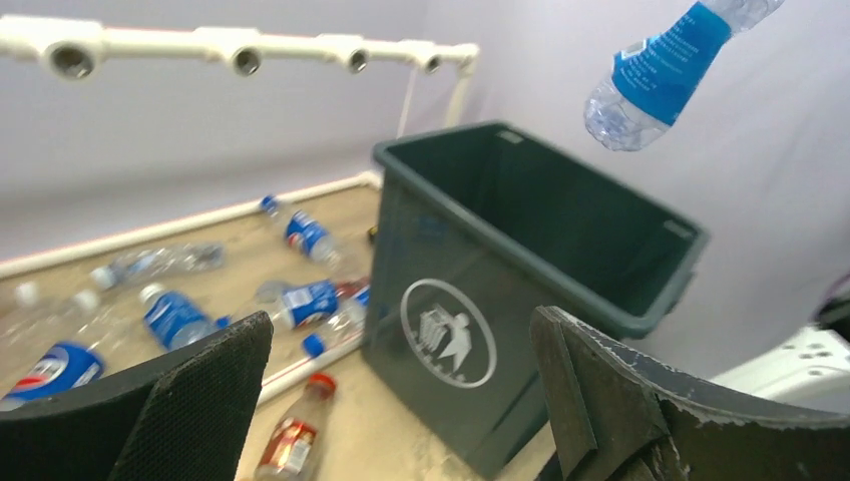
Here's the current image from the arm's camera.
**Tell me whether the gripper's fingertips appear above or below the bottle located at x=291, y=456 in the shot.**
Above

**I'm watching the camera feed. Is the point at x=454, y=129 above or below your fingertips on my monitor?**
Above

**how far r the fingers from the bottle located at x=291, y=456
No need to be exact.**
Approximately 41 centimetres

